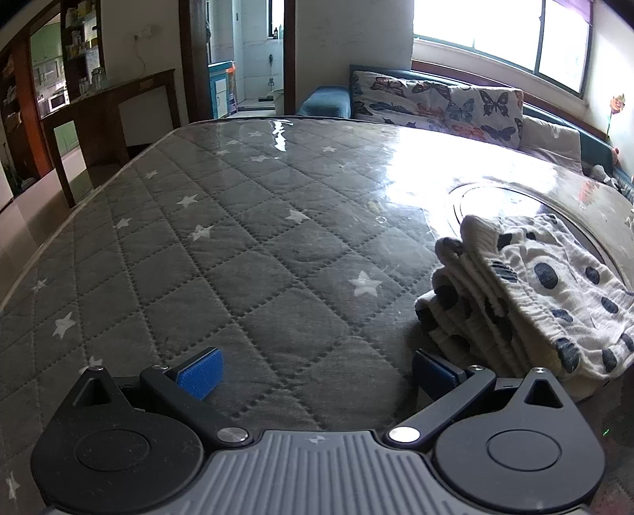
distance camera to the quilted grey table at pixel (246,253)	22.3 centimetres.
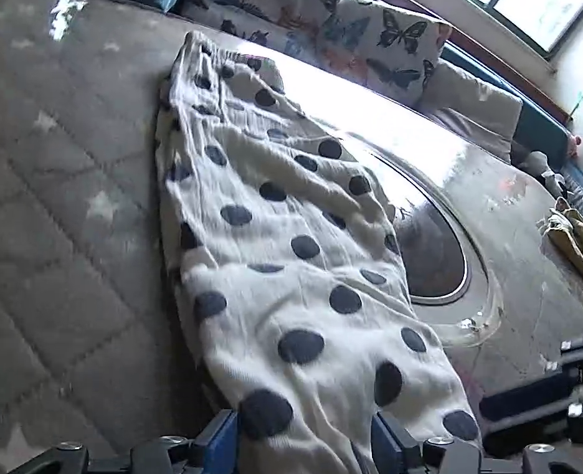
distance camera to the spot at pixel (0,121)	25.2 centimetres.
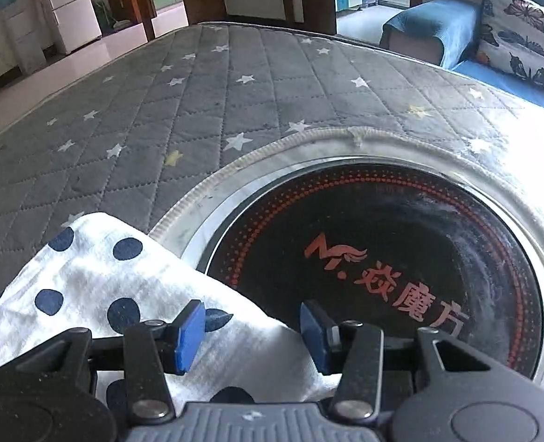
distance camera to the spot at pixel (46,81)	271.7 centimetres.
